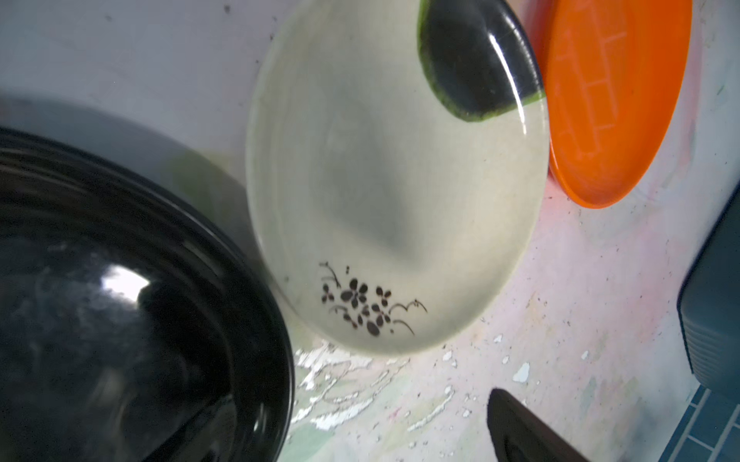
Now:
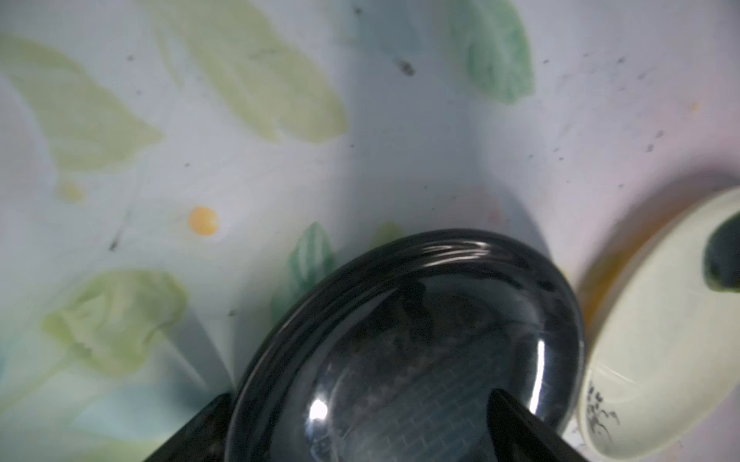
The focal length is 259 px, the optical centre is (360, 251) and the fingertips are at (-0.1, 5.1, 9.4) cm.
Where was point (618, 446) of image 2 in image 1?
[420, 336]
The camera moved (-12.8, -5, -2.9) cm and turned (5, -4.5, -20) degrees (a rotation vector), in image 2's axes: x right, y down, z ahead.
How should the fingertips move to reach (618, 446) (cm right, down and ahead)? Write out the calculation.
Same point in image 1: (420, 336)
Lens distortion: small
Without the rotation = (420, 336) rotated by (-5, 4.5, 20) degrees = (405, 383)
Parallax in x = 405 - 618 = -213 px
Pixels from centre = 405 - 360 = 45 px
Depth = (focal length * move right - pixels from centre * move ahead) / parallax = (259 * (-12.8) - 45 * (-2.9)) / (-213) = (-3315.2 - (-130.5)) / (-213) = -3184.7 / (-213) = 15.0 cm
Right of the camera: about 15.1 cm
Down from the camera: about 10.5 cm
Offset = (right, down, depth) - fingertips = (15.1, 10.5, 15.0) - (-0.1, 5.1, 9.4) = (15.2, 5.4, 5.6) cm
Between the fingers? no
